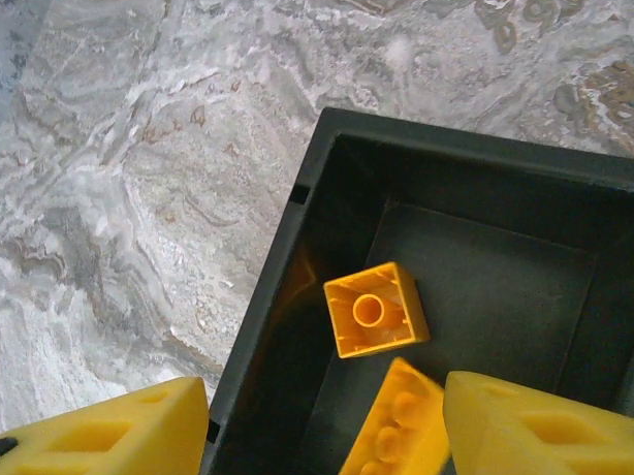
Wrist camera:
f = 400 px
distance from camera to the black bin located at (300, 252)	148mm
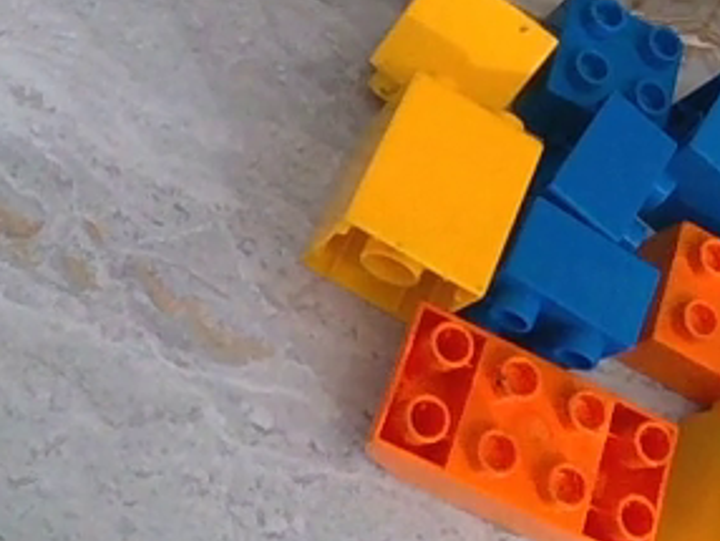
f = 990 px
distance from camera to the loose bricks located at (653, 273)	211mm
